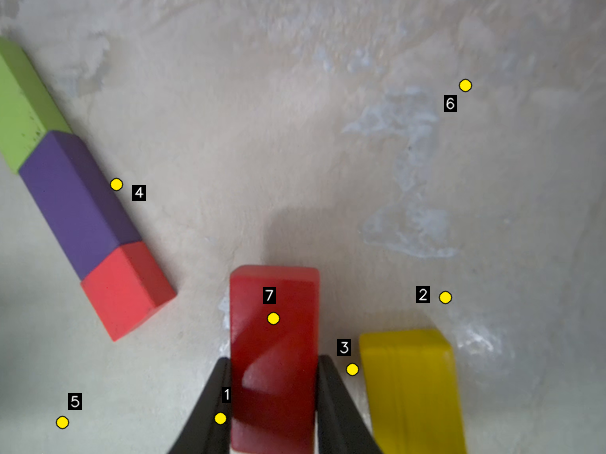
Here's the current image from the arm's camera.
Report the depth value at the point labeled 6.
The point labeled 6 appears at a camera distance of 98 mm.
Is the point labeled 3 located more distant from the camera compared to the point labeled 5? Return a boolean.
False
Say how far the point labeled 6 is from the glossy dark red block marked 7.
The glossy dark red block marked 7 lies at a distance from the point labeled 6 of about 100 mm.
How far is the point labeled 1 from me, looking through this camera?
The point labeled 1 lies at roughly 67 mm from the camera.
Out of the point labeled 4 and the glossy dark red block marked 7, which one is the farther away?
In this photo, of the point labeled 4 and the glossy dark red block marked 7, the more distant one is the point labeled 4.
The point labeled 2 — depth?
The point labeled 2 lies at roughly 104 mm from the camera.
